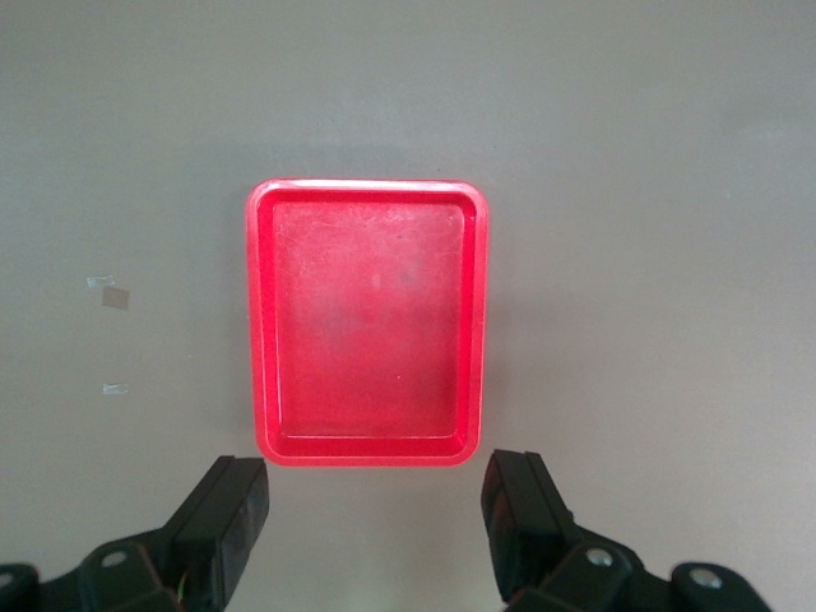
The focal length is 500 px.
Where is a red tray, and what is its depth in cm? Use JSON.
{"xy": [370, 268], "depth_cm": 57.3}
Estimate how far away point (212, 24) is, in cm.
52.3
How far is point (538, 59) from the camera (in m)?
0.54
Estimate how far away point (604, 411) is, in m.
0.61
